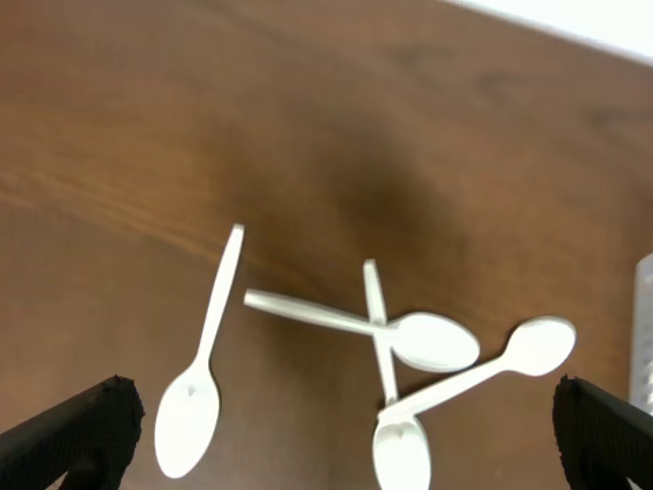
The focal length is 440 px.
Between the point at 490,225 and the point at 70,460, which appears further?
the point at 490,225

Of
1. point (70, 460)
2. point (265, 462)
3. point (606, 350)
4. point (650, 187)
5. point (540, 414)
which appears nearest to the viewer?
point (70, 460)

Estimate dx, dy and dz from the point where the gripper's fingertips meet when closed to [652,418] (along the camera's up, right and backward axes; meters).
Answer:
(0.005, 0.052, 0.024)

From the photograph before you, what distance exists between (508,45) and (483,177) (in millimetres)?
167

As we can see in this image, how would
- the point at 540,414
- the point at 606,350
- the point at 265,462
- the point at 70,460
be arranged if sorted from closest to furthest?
the point at 70,460 → the point at 265,462 → the point at 540,414 → the point at 606,350

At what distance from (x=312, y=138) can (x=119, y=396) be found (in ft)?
1.036

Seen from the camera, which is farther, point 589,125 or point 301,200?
point 589,125

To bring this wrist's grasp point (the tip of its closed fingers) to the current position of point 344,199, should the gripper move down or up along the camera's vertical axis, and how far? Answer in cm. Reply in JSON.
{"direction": "up", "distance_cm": 7.1}

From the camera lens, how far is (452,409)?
11.96 inches

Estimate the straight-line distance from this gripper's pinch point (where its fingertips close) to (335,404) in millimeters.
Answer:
216

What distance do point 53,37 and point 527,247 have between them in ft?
1.467

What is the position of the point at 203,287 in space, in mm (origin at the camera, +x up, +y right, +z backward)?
(-31, -88, -321)

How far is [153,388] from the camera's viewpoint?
0.292m

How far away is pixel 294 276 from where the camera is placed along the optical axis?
330 millimetres

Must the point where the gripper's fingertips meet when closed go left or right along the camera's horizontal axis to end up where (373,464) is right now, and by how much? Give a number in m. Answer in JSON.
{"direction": "right", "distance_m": 0.028}

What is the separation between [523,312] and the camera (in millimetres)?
336

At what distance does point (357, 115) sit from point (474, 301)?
0.190m

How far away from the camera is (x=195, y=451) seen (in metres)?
0.278

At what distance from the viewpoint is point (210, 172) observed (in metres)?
0.357

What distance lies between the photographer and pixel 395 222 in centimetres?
35.5

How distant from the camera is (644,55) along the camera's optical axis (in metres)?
0.450

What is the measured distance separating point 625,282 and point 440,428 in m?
0.202

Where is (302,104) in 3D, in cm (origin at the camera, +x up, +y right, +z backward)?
(12.4, -2.1, -39.2)

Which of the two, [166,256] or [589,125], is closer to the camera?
[166,256]

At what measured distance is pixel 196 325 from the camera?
310mm

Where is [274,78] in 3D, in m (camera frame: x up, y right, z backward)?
(0.150, -0.047, -0.400)

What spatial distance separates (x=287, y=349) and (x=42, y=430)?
24.5 centimetres
